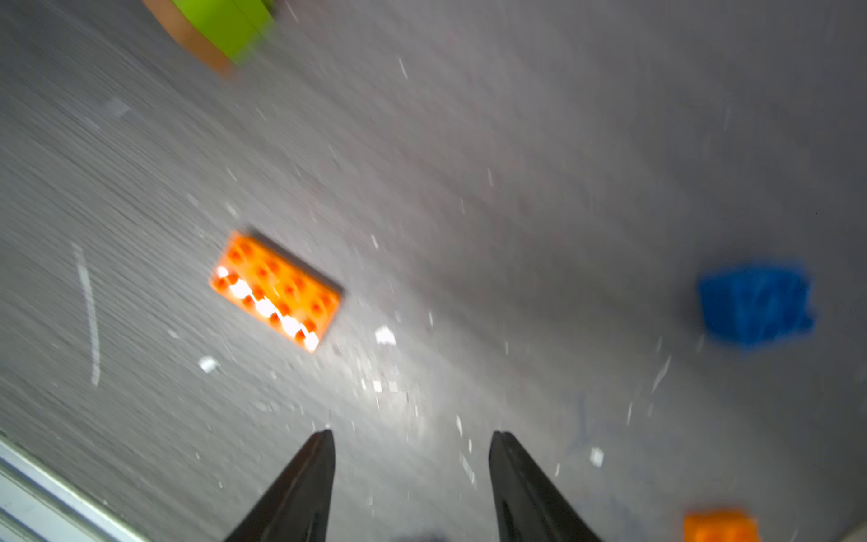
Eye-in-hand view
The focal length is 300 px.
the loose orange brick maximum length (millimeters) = 67
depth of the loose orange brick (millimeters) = 160
